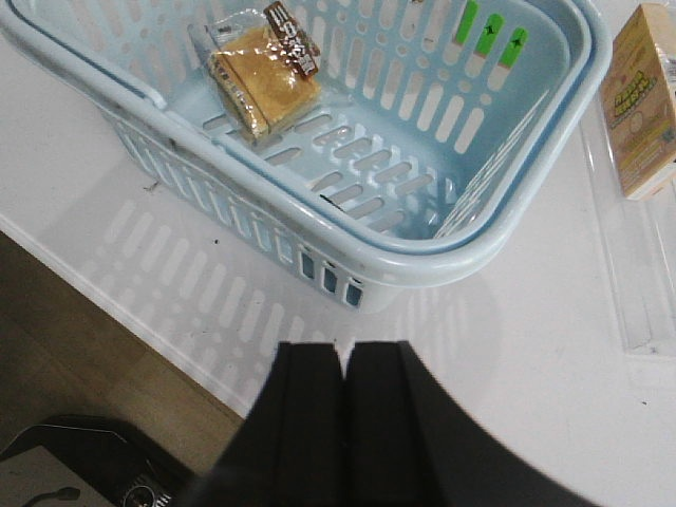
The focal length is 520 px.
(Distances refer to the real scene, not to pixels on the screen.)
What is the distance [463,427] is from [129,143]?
1.202ft

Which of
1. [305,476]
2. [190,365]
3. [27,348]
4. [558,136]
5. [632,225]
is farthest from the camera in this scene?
[27,348]

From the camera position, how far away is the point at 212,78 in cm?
42.5

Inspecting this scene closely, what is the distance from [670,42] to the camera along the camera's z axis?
445 millimetres

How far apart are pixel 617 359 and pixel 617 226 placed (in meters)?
0.121

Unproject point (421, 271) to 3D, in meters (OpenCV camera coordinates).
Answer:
(0.039, 0.014, 0.231)

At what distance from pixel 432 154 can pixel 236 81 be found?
0.594 feet

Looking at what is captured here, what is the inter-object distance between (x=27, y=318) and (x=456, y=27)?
1192mm

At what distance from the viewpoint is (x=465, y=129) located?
0.426m

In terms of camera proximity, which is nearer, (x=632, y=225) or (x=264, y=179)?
(x=264, y=179)

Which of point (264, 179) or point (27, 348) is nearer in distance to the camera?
point (264, 179)

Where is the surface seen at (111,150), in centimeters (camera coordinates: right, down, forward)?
(-19.4, -7.9, 45.4)

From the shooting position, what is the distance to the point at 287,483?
73 mm

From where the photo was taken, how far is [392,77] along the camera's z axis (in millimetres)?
433

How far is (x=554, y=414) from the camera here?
1.291ft

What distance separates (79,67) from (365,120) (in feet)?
0.885

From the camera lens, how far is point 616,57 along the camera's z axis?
495 mm

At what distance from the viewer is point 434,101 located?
42.4 cm

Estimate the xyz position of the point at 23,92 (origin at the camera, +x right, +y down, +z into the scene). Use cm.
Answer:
(-27.9, -13.4, 47.1)

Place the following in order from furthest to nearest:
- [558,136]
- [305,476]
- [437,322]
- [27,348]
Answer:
1. [27,348]
2. [437,322]
3. [558,136]
4. [305,476]

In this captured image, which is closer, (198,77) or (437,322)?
(437,322)

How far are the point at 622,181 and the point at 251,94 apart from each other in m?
0.338

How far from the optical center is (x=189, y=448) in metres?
1.116
